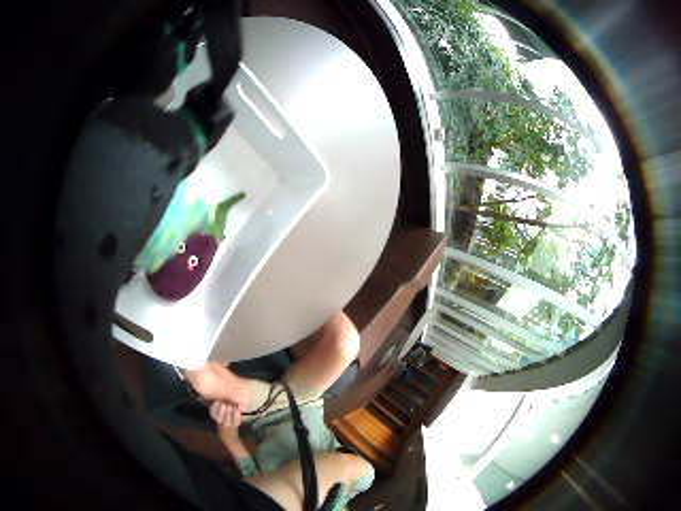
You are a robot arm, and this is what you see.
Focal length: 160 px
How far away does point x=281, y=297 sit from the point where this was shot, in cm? 37.7cm.
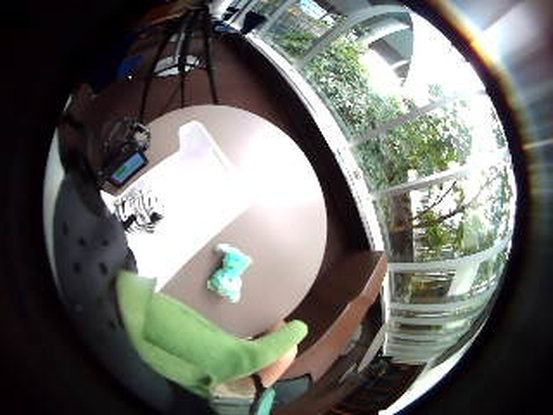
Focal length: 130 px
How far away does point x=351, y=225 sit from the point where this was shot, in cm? 137.5cm.
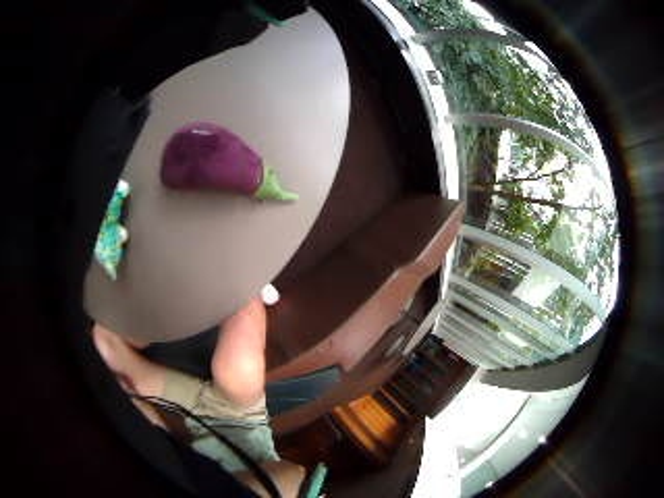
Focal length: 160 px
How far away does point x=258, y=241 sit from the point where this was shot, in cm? 26.1cm.
